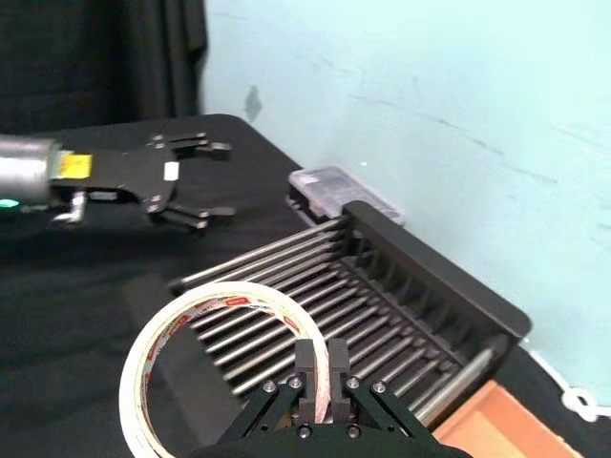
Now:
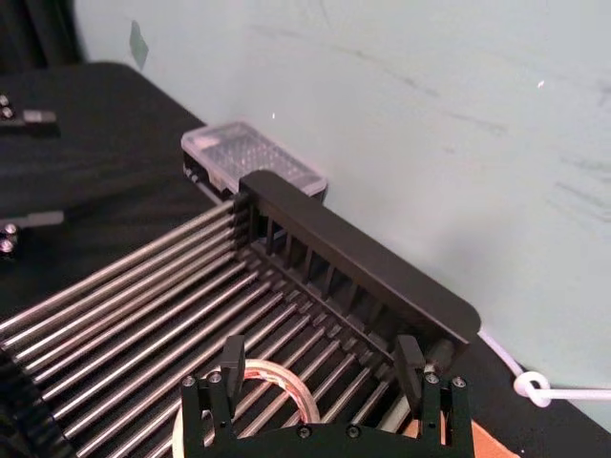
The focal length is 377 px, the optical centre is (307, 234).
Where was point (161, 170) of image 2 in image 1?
[268, 199]
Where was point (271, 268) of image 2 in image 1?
[357, 278]
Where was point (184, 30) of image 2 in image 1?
[297, 95]
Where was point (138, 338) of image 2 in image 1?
[257, 313]
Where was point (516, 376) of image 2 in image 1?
[564, 391]
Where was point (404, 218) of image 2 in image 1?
[469, 251]
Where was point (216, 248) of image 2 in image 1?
[315, 257]
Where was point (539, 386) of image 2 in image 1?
[586, 403]
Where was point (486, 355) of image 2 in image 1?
[537, 372]
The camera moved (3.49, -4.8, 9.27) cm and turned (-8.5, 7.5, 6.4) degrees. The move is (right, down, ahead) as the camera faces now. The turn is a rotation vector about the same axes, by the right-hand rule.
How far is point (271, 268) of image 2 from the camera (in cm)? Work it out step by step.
In image 1: (357, 278)
Lens distortion: small
With the camera's turn undone = (357, 278) rotated by (8.5, -7.5, -6.4) degrees = (309, 219)
Parallax in y = 219 − 268 = -49 px
Pixels from centre = 219 − 234 = -15 px
Depth = (focal length × move down − pixels from centre × move ahead) / parallax = (377 × (-4.8) − (-15) × 9.27) / (-49) = (-1809.6 − (-139.05)) / (-49) = -1670.55 / (-49) = 34.1 cm
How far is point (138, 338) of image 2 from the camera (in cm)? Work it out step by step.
In image 1: (257, 313)
Lens distortion: small
With the camera's turn undone = (257, 313) rotated by (8.5, -7.5, -6.4) degrees = (213, 265)
Parallax in x = 213 − 138 = 75 px
Pixels from centre = 213 − 307 = -94 px
Depth = (focal length × move right − pixels from centre × move ahead) / parallax = (377 × 3.49 − (-94) × 9.27) / 75 = (1315.73 − (-871.38)) / 75 = 2187.11 / 75 = 29.2 cm
